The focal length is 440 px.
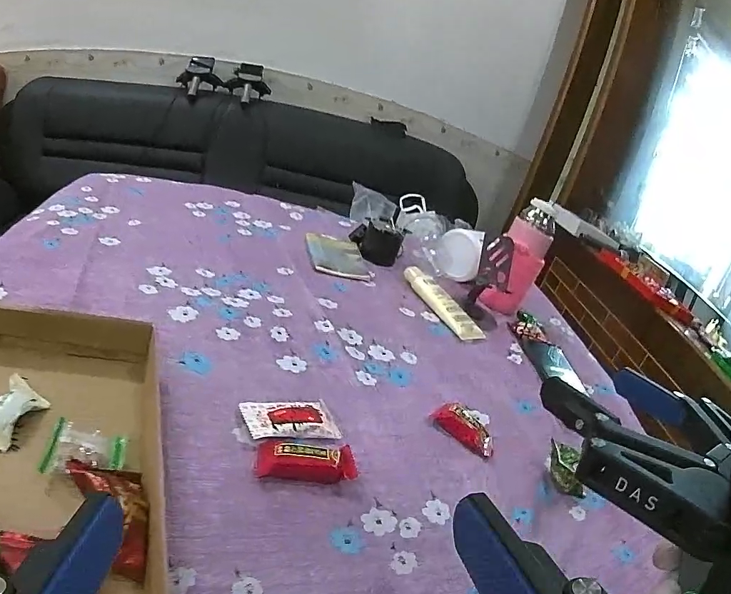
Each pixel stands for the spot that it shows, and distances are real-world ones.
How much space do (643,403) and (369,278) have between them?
1.346 feet

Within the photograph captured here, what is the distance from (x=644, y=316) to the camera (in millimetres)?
1050

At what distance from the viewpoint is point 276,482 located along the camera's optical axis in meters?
0.266

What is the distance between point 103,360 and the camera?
0.291 metres

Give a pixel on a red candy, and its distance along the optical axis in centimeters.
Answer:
(463, 427), 37.5 centimeters

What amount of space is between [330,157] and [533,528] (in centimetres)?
142.7

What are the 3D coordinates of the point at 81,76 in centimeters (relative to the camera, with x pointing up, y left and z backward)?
(94.1, 104.5, -131.6)

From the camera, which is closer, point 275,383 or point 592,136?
point 275,383

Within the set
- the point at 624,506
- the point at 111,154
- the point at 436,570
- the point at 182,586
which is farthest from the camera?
the point at 111,154

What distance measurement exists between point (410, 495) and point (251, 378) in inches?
6.28

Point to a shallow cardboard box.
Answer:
(149, 409)

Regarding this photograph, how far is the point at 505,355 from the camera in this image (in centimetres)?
55.5

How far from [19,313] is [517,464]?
0.445 m

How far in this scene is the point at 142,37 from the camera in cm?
132.7

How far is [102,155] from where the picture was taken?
1258 mm

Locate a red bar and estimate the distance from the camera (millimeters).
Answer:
(306,460), 273 millimeters

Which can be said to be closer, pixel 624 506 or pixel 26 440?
pixel 624 506

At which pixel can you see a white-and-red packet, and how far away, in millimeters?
[290, 418], 307 millimeters

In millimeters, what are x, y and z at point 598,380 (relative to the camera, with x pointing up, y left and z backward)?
(-107, -355, -587)

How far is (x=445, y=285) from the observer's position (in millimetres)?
687

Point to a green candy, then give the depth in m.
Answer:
[567,470], 0.353 m

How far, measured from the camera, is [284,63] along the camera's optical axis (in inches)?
60.43
